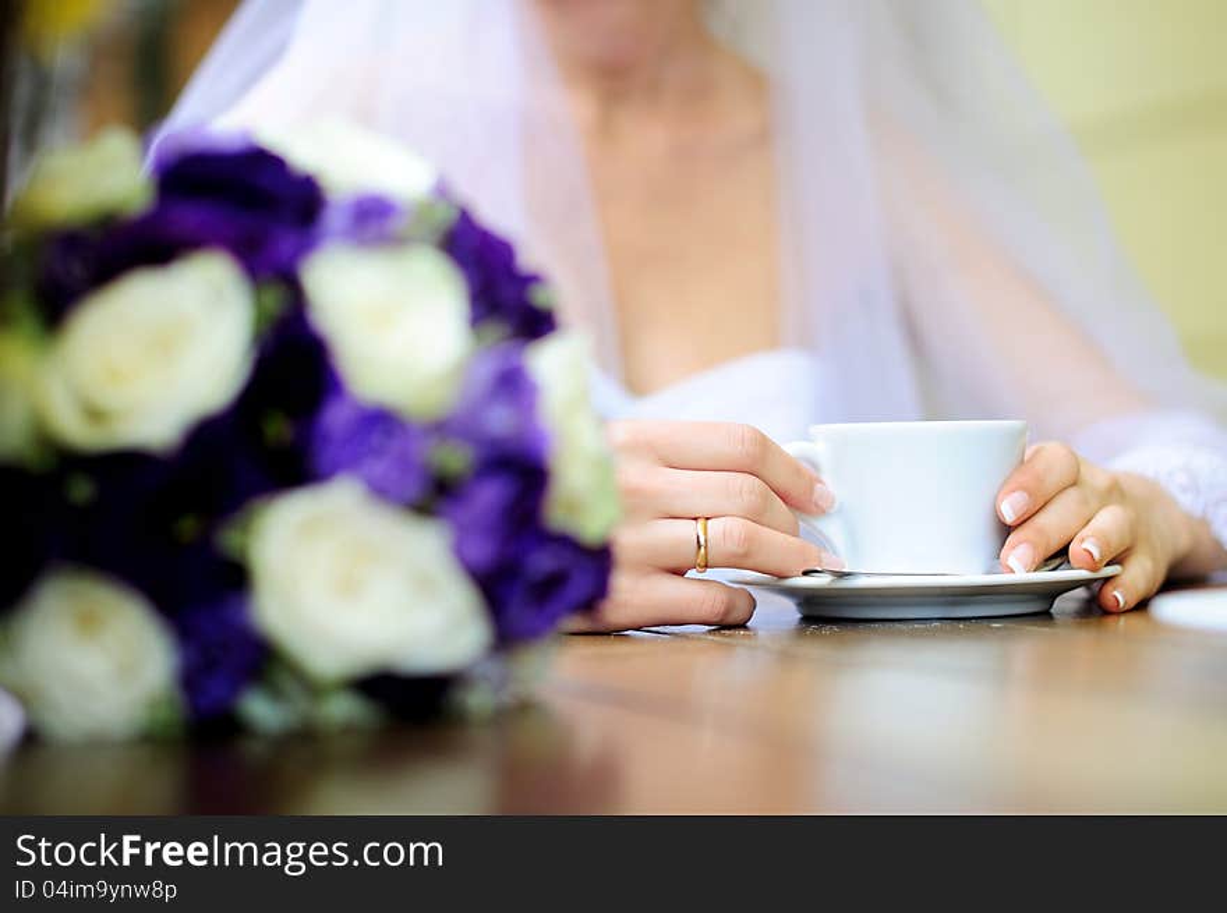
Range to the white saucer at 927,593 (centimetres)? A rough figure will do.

From where the picture was taken, the white saucer at 927,593 is about 77 centimetres away.

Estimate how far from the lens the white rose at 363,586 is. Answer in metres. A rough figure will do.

In this image, the depth of the white rose at 363,586 is roughly 0.52 metres.

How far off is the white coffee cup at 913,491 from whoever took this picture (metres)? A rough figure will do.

From where the picture was taken, the white coffee cup at 913,491 is about 0.79 metres away.

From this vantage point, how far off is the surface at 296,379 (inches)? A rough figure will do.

The surface at 296,379 appears at a camera distance of 21 inches.

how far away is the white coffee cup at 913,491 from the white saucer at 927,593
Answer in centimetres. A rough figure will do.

As the crow flies, the white saucer at 927,593 to the white coffee cup at 913,491 is 4 centimetres.

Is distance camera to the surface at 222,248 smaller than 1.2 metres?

yes

